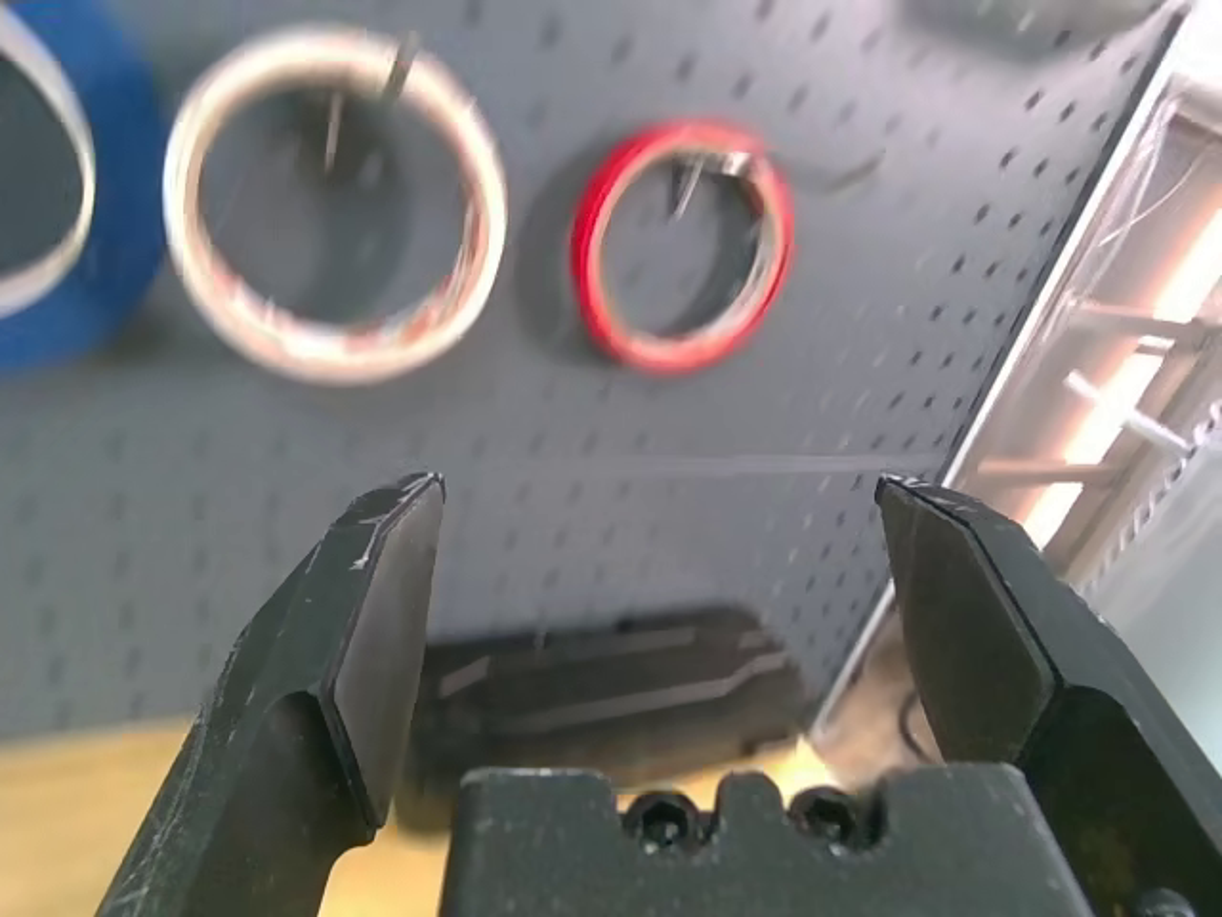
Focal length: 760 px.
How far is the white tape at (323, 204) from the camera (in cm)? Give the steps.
Physical size ≈ 8.9 cm
Edges: (165, 204), (506, 204)
Apparent size = 506 − 165 = 341 px
Depth = focal length × physical size ÷ apparent size = 760 × 8.9 ÷ 341 = 19.8 cm
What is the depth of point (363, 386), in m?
0.27
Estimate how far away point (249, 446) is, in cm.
26.3
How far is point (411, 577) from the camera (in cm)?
10.6
